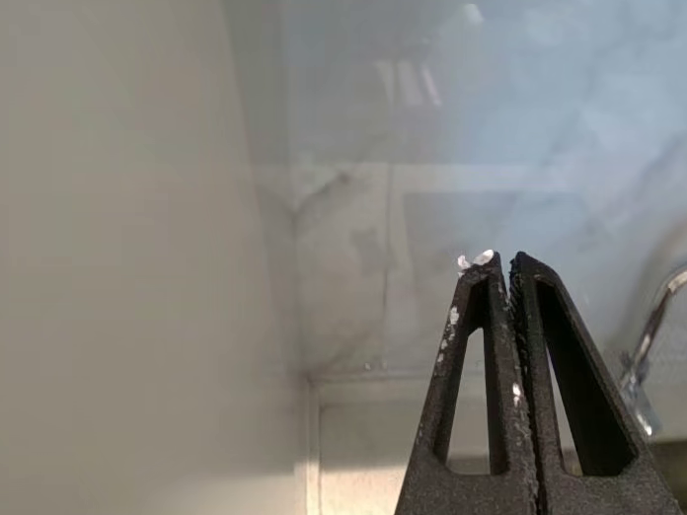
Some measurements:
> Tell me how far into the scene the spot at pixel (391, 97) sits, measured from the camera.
around 0.608m
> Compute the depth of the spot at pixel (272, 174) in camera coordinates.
around 0.658m
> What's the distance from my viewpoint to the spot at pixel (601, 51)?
around 0.572m
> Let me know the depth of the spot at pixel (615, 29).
around 0.558m
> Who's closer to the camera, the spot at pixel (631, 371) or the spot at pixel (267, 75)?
the spot at pixel (267, 75)
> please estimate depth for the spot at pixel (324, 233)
around 0.710m
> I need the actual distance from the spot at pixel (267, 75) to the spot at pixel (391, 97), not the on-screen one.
around 0.112m
